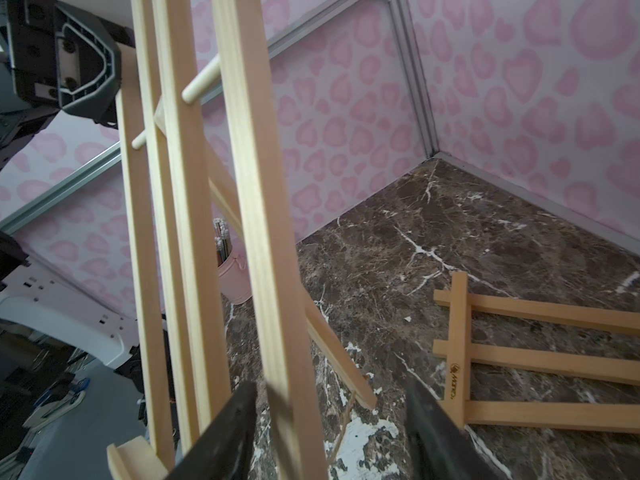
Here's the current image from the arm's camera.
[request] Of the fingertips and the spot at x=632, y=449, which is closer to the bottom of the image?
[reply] The spot at x=632, y=449
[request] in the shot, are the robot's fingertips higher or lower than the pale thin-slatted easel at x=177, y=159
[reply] Lower
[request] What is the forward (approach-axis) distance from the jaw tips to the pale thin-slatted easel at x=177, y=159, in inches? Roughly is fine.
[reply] 2 inches
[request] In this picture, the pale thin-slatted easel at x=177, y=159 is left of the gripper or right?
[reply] Left
